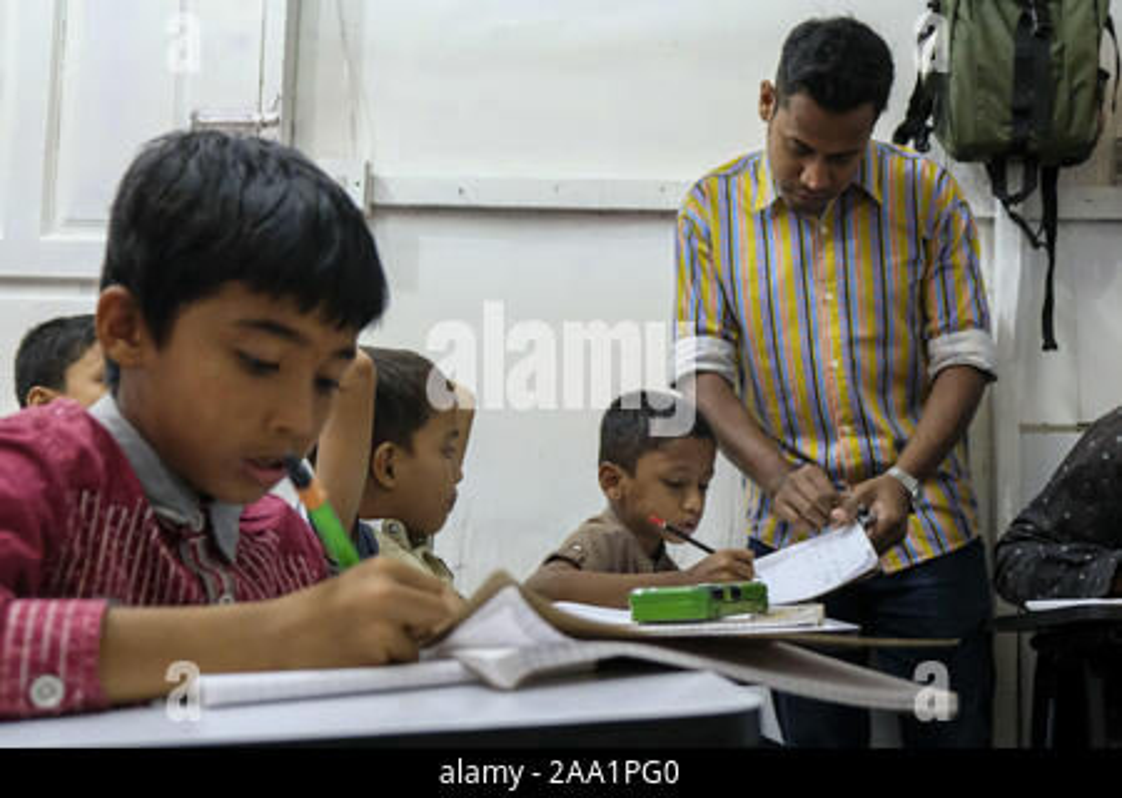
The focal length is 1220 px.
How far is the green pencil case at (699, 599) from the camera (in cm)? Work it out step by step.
Edges: (629, 608), (768, 599)
Real size ≈ 16.0 cm
Size in pixels = √((768 − 629)² + (608 − 599)²) = 139 px
Distance from the camera = focal length × real size ÷ size in pixels = 1220 × 16.0 ÷ 139 = 140.4 cm
